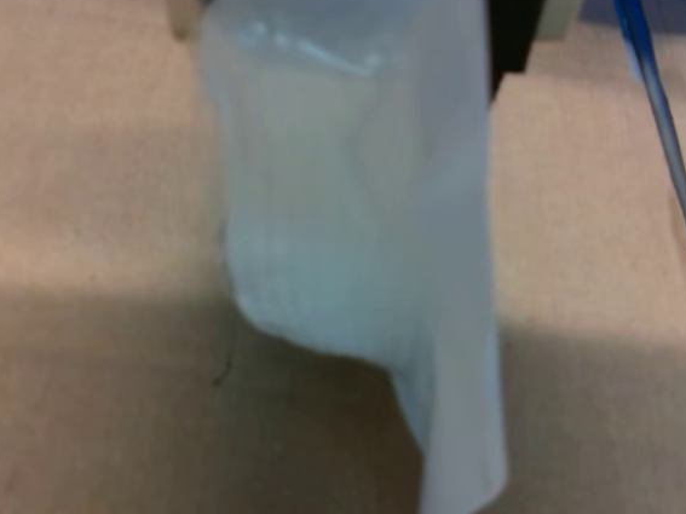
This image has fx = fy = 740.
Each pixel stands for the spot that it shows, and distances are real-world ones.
The Euclidean distance from pixel [545, 479] to pixel [179, 99] measures 3.6 inches.
The photo places pixel [561, 65] at a depth of 6.2 inches.
Seen from the camera, of pixel [507, 259] and pixel [275, 420] the further one is pixel [507, 259].
